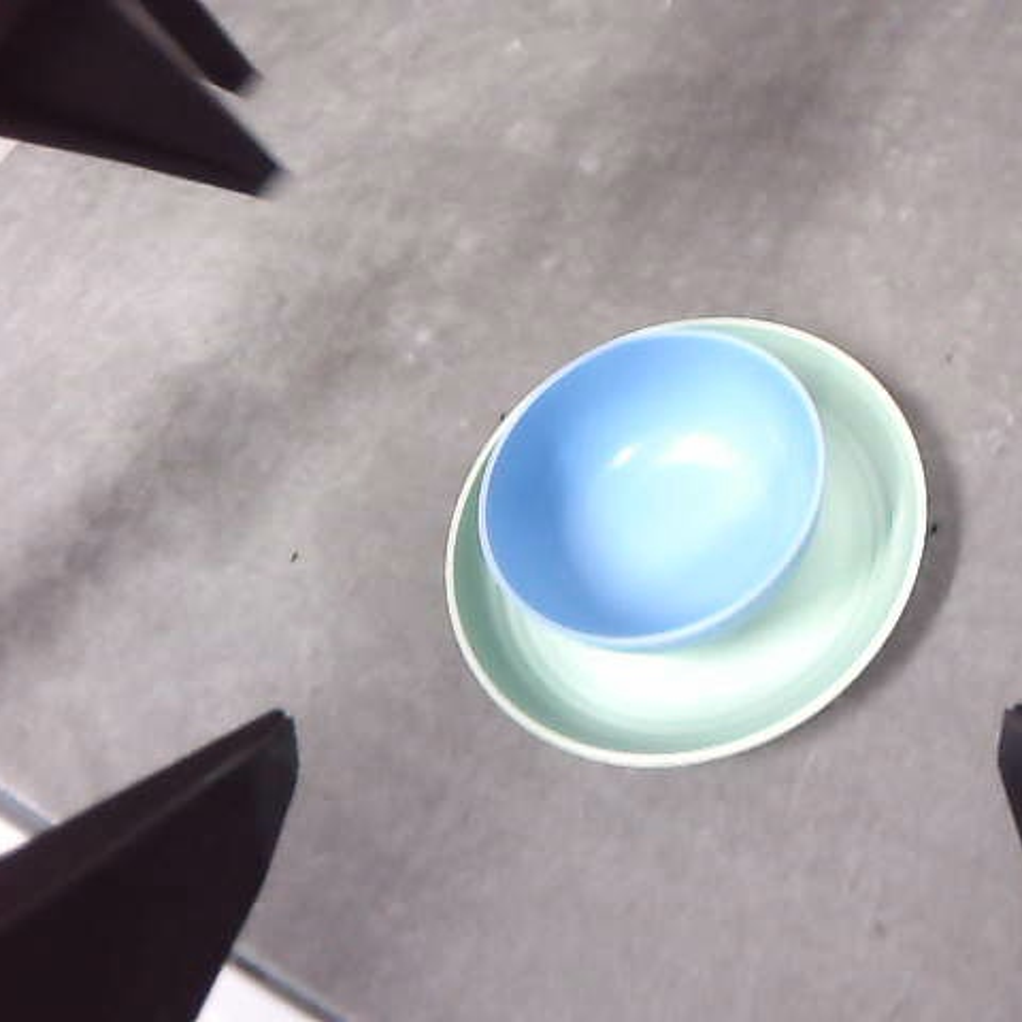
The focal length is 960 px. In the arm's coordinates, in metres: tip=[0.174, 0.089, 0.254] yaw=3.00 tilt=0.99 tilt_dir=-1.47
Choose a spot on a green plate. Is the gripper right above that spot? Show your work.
Green plate: pixel (707, 701)
Where the gripper would land: (894, 983)
Offset right in the picture ≈ -0.055 m
Offset up in the picture ≈ 0.097 m
Picture right, in the arm's axes = (cos(yaw), sin(yaw)) = (cos(3.00), sin(3.00)) = (-0.990, 0.141)
Picture up, in the arm's axes = (-sin(yaw), cos(yaw)) = (-0.141, -0.990)
Move = offset right × picture right + offset up × picture up = -0.055 × (-0.990, 0.141) + 0.097 × (-0.141, -0.990) = (0.041, -0.104) m
Goal = tip + move = (0.174, 0.089) + (0.041, -0.104) = (0.215, -0.015) m
Length of the move = √(0.041² + (-0.104)²) = 0.112 m
Lined up (within 0.02 m)? 0.112 ≥ 0.02, so no
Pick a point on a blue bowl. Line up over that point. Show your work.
Blue bowl: pixel (652, 490)
Where the gripper would land: (894, 983)
Offset right in the picture ≈ -0.075 m
Offset up in the picture ≈ 0.195 m
Picture right, in the arm's axes = (cos(yaw), sin(yaw)) = (cos(3.00), sin(3.00)) = (-0.990, 0.141)
Picture up, in the arm's axes = (-sin(yaw), cos(yaw)) = (-0.141, -0.990)
Move = offset right × picture right + offset up × picture up = -0.075 × (-0.990, 0.141) + 0.195 × (-0.141, -0.990) = (0.047, -0.204) m
Goal = tip + move = (0.174, 0.089) + (0.047, -0.204) = (0.221, -0.115) m
Length of the move = √(0.047² + (-0.204)²) = 0.209 m
Lined up already (within 0.02 m)? 0.209 ≥ 0.02, so no
